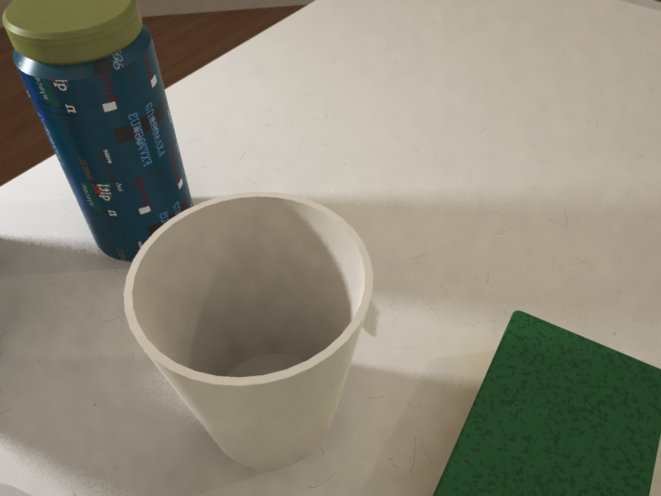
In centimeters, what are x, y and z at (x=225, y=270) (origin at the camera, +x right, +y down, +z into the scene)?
(-4.8, 1.0, 25.7)

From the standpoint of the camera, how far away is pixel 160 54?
7.456 feet

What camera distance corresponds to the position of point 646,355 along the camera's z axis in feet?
1.01

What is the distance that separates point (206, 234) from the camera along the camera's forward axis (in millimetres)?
240

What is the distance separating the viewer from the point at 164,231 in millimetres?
223

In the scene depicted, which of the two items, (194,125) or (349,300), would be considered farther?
(194,125)

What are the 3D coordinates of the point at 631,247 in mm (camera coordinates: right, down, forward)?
(193, 0, 360)

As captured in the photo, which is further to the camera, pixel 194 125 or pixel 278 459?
pixel 194 125

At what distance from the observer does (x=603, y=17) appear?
57.4 centimetres

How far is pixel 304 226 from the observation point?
9.48 inches

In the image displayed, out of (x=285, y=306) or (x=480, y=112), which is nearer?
(x=285, y=306)

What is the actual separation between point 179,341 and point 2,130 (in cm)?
204.3

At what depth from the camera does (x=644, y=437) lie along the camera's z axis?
9.32 inches

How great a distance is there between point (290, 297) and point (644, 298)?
214 millimetres

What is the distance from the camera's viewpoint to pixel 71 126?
0.27m

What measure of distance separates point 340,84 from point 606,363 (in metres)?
0.32

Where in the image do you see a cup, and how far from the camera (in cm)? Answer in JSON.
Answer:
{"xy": [254, 318], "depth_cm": 28.3}

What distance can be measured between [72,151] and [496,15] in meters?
0.46
